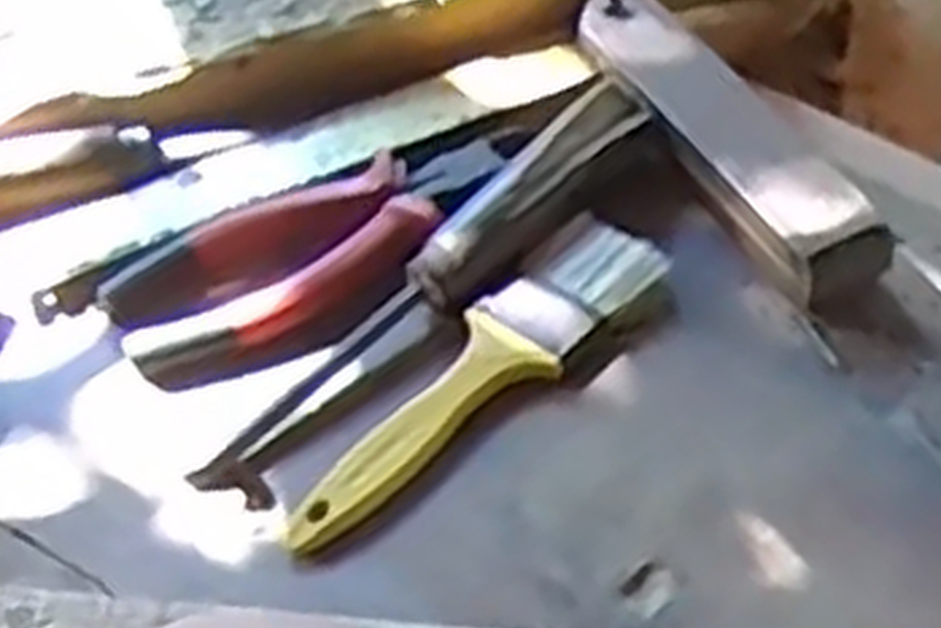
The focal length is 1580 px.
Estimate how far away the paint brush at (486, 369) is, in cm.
58.0
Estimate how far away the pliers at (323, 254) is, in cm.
62.3
